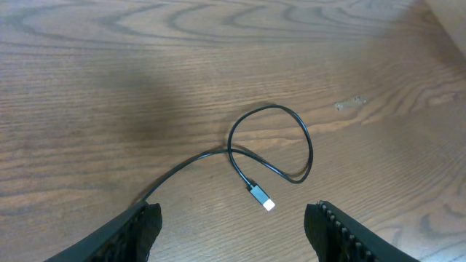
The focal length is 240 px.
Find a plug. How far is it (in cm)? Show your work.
Position in the image: (256, 190)
Opposite edges: (251, 185), (272, 208)
Size in the image = √((272 - 251)² + (208 - 185)²) = 31 px
Real size ≈ 4.3 cm
Depth = focal length × real size / size in the image = 240 × 4.3 / 31 = 33.3 cm
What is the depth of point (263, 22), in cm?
45.9
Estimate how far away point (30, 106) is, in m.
0.277
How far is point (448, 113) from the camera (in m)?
0.537
